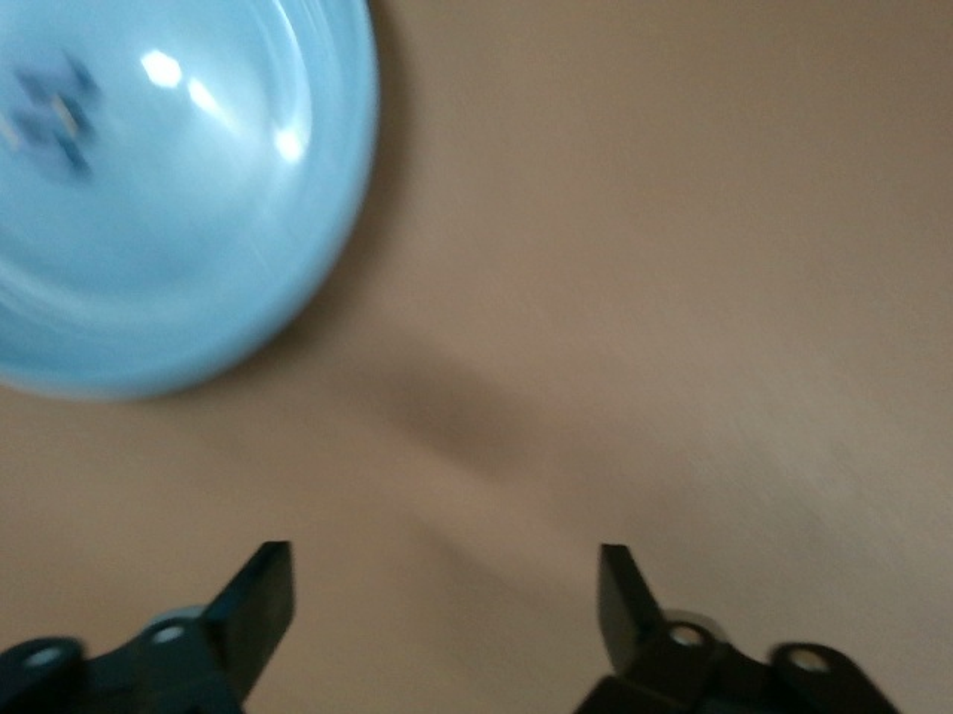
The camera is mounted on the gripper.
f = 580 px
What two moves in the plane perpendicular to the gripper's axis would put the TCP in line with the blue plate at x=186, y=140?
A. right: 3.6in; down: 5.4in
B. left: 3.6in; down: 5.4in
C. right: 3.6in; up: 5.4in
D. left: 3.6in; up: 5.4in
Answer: D
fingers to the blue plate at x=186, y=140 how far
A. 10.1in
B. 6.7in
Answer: B
